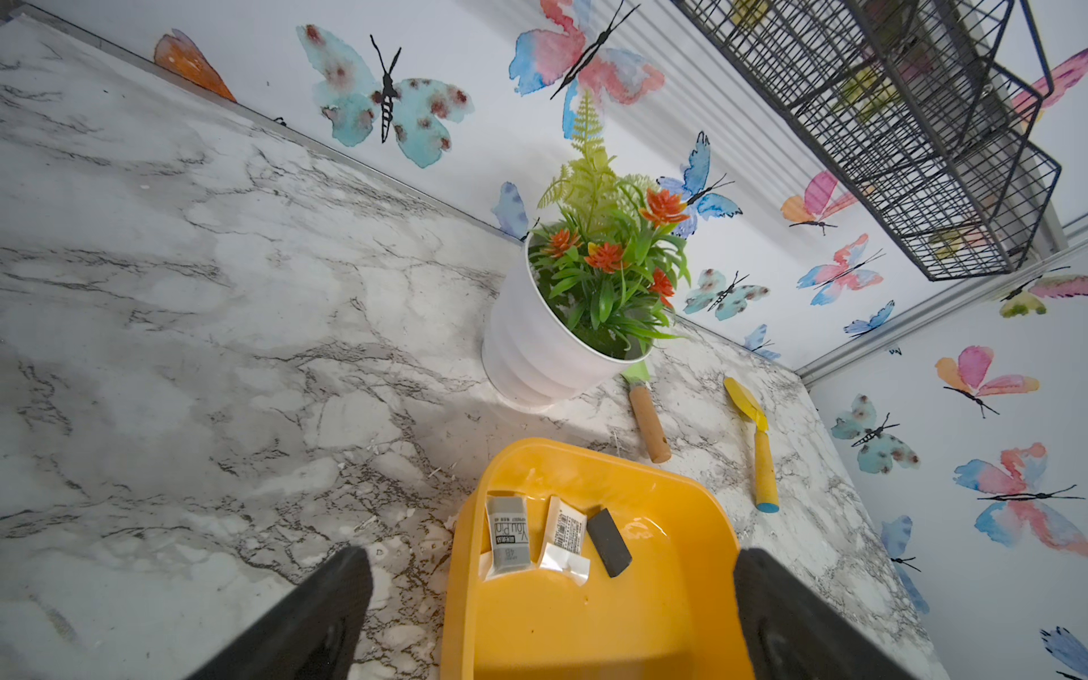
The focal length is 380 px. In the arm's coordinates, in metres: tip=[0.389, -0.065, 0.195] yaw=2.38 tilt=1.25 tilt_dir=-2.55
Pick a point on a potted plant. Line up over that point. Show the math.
Potted plant: at (579, 317)
Spot straight below the gripper: (367, 639)
Gap right in the picture ≈ 0.068 m
Gap up in the picture ≈ 0.172 m
Picture right, in the arm's axes = (cos(yaw), sin(yaw)) = (cos(2.38), sin(2.38)) = (-0.724, 0.690)
Picture up, in the arm's axes = (-sin(yaw), cos(yaw)) = (-0.690, -0.724)
Move = gap right × picture right + gap up × picture up = 0.068 × (-0.724, 0.690) + 0.172 × (-0.690, -0.724) = (-0.168, -0.078) m
Goal = tip + move = (0.389, -0.065) + (-0.168, -0.078) = (0.221, -0.143) m
Length of the move = √((-0.168)² + (-0.078)²) = 0.185 m
Lined up before the move (within 0.02 m)? 0.185 ≥ 0.02, so no
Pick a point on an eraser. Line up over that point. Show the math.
Eraser: at (602, 530)
Spot straight below the gripper: (367, 639)
Gap right in the picture ≈ 0.165 m
Gap up in the picture ≈ 0.078 m
Picture right, in the arm's axes = (cos(yaw), sin(yaw)) = (cos(2.38), sin(2.38)) = (-0.724, 0.690)
Picture up, in the arm's axes = (-sin(yaw), cos(yaw)) = (-0.690, -0.724)
Move = gap right × picture right + gap up × picture up = 0.165 × (-0.724, 0.690) + 0.078 × (-0.690, -0.724) = (-0.173, 0.057) m
Goal = tip + move = (0.389, -0.065) + (-0.173, 0.057) = (0.216, -0.008) m
Length of the move = √((-0.173)² + 0.057²) = 0.182 m
Lined up before the move (within 0.02 m)? 0.182 ≥ 0.02, so no
